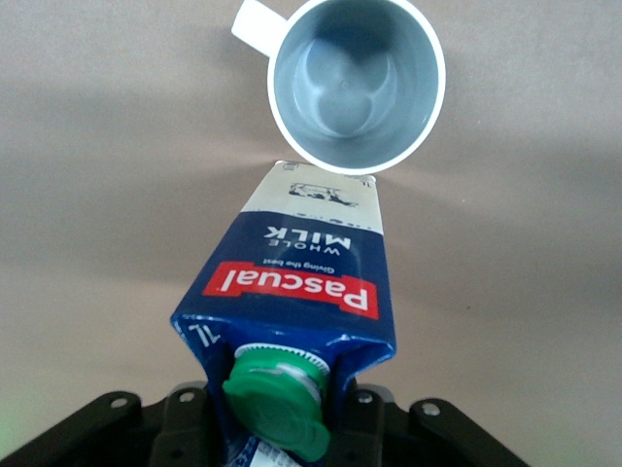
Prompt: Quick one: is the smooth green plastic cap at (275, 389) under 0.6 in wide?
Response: no

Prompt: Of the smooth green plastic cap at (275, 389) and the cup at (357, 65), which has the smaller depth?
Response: the smooth green plastic cap

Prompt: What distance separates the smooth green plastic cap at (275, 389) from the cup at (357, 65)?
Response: about 225 mm

